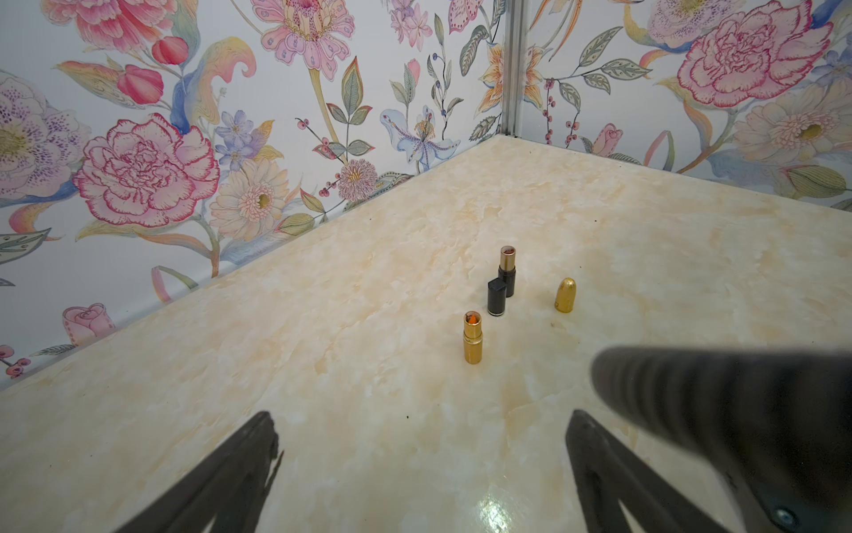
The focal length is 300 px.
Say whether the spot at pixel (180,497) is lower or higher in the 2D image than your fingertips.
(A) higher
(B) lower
(B) lower

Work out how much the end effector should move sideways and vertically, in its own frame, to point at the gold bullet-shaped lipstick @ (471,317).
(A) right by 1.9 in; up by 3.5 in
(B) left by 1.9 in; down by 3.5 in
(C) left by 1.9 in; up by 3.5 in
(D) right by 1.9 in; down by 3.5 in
(D) right by 1.9 in; down by 3.5 in

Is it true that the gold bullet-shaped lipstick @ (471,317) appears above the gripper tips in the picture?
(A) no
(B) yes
(B) yes

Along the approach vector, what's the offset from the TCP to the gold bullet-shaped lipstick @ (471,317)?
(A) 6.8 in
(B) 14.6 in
(A) 6.8 in

